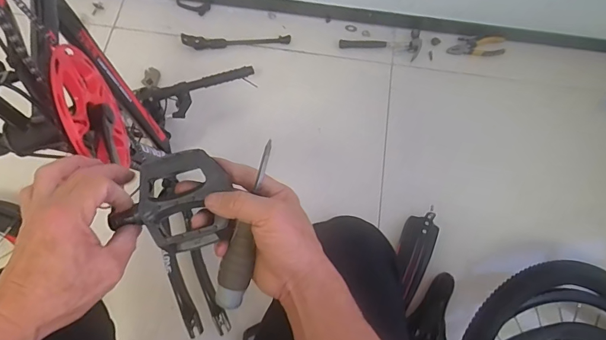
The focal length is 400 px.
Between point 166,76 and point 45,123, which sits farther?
point 166,76

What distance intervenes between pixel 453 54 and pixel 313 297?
3.029 ft

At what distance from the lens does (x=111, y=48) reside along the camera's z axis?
1.063 metres

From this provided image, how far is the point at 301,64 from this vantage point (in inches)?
40.74

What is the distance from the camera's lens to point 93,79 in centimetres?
48.9

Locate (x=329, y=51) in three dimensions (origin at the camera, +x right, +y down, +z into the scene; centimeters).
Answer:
(7.1, -31.8, 105.8)

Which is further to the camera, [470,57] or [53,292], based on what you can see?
[470,57]

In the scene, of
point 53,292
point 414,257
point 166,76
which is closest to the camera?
point 53,292

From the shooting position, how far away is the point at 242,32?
107.7 centimetres

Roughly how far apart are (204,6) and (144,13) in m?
0.165

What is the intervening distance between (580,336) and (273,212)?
0.698 m

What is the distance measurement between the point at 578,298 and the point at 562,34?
729mm

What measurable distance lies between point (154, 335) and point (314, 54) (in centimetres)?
77.5

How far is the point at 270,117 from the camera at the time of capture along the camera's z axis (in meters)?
1.002

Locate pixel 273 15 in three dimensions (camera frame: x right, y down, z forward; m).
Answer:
(-0.082, -0.432, 1.104)

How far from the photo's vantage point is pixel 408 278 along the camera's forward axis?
0.843 m

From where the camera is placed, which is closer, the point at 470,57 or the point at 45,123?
the point at 45,123

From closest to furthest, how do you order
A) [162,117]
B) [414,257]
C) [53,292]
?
[53,292]
[414,257]
[162,117]

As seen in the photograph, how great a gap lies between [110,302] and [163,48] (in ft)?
2.125

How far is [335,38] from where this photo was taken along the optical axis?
1.081m

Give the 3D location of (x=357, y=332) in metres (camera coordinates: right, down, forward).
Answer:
(0.043, 0.128, 0.313)

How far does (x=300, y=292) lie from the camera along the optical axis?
34.5cm

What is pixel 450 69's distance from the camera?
105.7 cm
